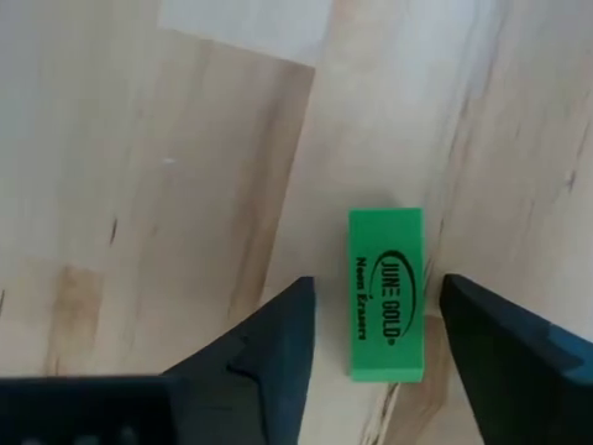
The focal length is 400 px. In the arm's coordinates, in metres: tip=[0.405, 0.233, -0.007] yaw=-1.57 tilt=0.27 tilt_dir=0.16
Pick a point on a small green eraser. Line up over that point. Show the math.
Small green eraser: at (386, 293)
Going straight down, the gripper lands at: (384, 292)
Offset right in the image ≈ -0.001 m
Offset up in the image ≈ 0.003 m
Image right, in the arm's axes = (cos(yaw), sin(yaw)) = (cos(-1.57), sin(-1.57)) = (0.001, -1.000)
Image up, in the arm's axes = (-sin(yaw), cos(yaw)) = (1.000, 0.001)
Move = offset right × image right + offset up × image up = -0.001 × (0.001, -1.000) + 0.003 × (1.000, 0.001) = (0.003, 0.001) m
Goal = tip + move = (0.405, 0.233) + (0.003, 0.001) = (0.408, 0.234) m
Distance to move = √(0.003² + 0.001²) = 0.003 m
Lined up to begin with (within 0.02 m)? 0.003 < 0.02, so yes
